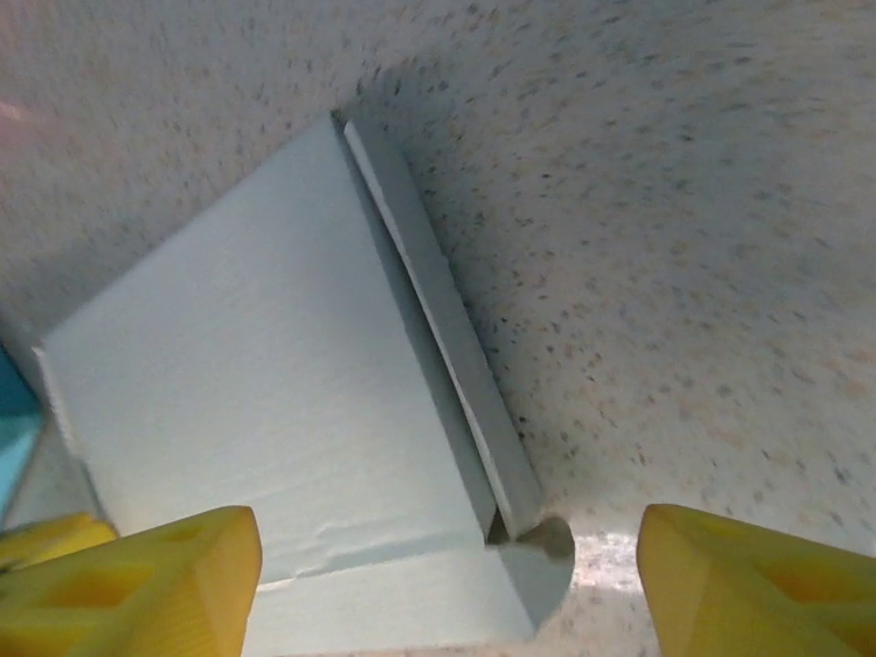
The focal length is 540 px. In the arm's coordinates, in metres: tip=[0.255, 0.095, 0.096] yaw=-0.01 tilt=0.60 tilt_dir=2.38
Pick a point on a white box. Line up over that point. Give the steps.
White box: pixel (268, 368)
Where the gripper would land: (568, 426)
Error right in the image ≈ -0.091 m
Error up in the image ≈ 0.018 m
Image right, in the arm's axes = (cos(yaw), sin(yaw)) = (cos(-0.01), sin(-0.01)) = (1.000, -0.010)
Image up, in the arm's axes = (-sin(yaw), cos(yaw)) = (0.010, 1.000)
Move = error right · image right + error up · image up = -0.091 · (1.000, -0.010) + 0.018 · (0.010, 1.000) = (-0.091, 0.019) m
New position = tip + move = (0.255, 0.095) + (-0.091, 0.019) = (0.164, 0.114) m
Length of the move = √((-0.091)² + 0.019²) = 0.093 m
Lined up already (within 0.02 m)? 0.093 ≥ 0.02, so no
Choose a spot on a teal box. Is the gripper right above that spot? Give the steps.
Teal box: pixel (19, 407)
Where the gripper would land: (568, 426)
Error right in the image ≈ -0.303 m
Error up in the image ≈ -0.017 m, ignoring height (the point only appears above the landing spot because of the viewpoint)
Image right, in the arm's axes = (cos(yaw), sin(yaw)) = (cos(-0.01), sin(-0.01)) = (1.000, -0.010)
Image up, in the arm's axes = (-sin(yaw), cos(yaw)) = (0.010, 1.000)
Move = error right · image right + error up · image up = -0.303 · (1.000, -0.010) + (-0.017) · (0.010, 1.000) = (-0.303, -0.014) m
New position = tip + move = (0.255, 0.095) + (-0.303, -0.014) = (-0.048, 0.081) m
Length of the move = √((-0.303)² + (-0.014)²) = 0.303 m
Lined up (within 0.02 m)? 0.303 ≥ 0.02, so no
